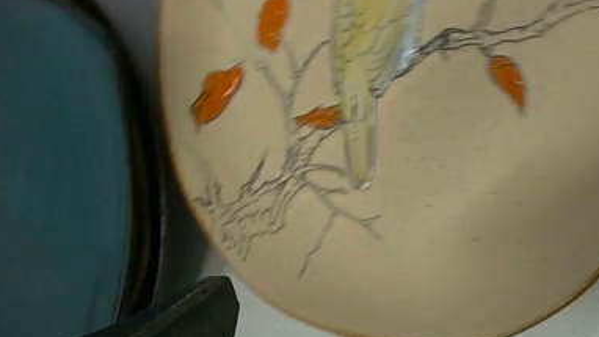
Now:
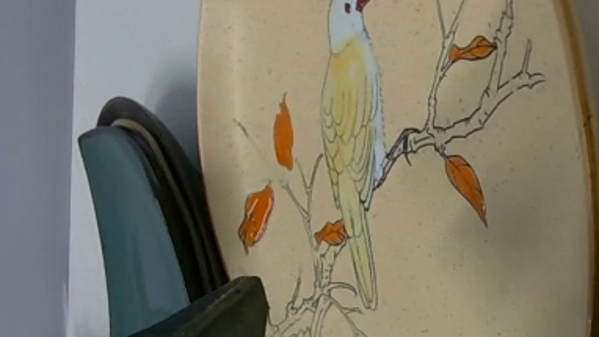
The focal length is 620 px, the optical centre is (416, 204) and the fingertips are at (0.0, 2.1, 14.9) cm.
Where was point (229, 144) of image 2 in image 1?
[196, 19]
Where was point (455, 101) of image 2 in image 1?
[513, 10]
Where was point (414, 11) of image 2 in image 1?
out of view
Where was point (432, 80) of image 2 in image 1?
out of view
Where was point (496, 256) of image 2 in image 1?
[530, 143]
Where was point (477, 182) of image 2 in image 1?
[521, 80]
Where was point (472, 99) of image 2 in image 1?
[534, 11]
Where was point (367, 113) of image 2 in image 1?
[402, 9]
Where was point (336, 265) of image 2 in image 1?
[320, 148]
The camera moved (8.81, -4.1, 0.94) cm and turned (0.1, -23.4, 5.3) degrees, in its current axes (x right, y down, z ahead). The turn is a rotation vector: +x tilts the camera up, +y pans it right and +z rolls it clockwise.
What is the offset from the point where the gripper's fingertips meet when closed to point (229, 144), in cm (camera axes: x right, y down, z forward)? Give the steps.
Same point in image 1: (196, 19)
Lens distortion: small
Without the rotation = (196, 19) rotated by (-0.1, 23.4, -5.3) degrees = (443, 40)
Disparity in x = 443 - 229 = 214 px
Pixels from centre = 443 - 416 = 27 px
Depth = (focal length * move right - pixels from centre * move ahead) / disparity = (620 * 8.81 - 27 * 0.94) / 214 = (5462.2 - 25.38) / 214 = 5436.82 / 214 = 25.4 cm
Right of the camera = (x - centre x) * depth / focal length = (229 - 416) * 25.4 / 620 = -7.7 cm
Down from the camera = (y - centre y) * depth / focal length = (144 - 204) * 25.4 / 620 = -2.5 cm
From the fingertips = (right, down, depth) - fingertips = (-7.7, -2.5, 25.4) - (0.0, 2.1, 14.9) = (-7.7, -4.6, 10.5) cm
Between the fingers? no
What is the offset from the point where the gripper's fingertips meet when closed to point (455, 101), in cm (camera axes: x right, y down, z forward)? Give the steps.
Same point in image 1: (513, 10)
Lens distortion: small
Without the rotation = (513, 10) rotated by (-0.1, 23.4, -5.3) degrees = (784, -42)
Disparity in x = 784 - 455 = 329 px
Pixels from centre = 784 - 416 = 368 px
Depth = (focal length * move right - pixels from centre * move ahead) / disparity = (620 * 8.81 - 368 * 0.94) / 329 = (5462.2 - 345.92) / 329 = 5116.28 / 329 = 15.6 cm
Right of the camera = (x - centre x) * depth / focal length = (455 - 416) * 15.6 / 620 = 1.0 cm
Down from the camera = (y - centre y) * depth / focal length = (101 - 204) * 15.6 / 620 = -2.6 cm
From the fingertips = (right, down, depth) - fingertips = (1.0, -2.6, 15.6) - (0.0, 2.1, 14.9) = (1.0, -4.7, 0.7) cm
Between the fingers? no
